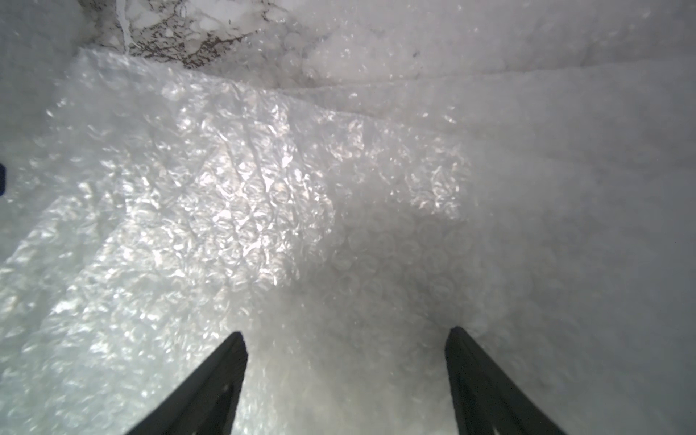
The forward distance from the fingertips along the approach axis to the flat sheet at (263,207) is 4.3 centimeters.
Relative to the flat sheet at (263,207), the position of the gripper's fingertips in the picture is lower.
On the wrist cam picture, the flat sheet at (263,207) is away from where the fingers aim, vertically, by 3.7 centimeters up.
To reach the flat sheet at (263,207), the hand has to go left.
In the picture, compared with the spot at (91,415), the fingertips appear higher.
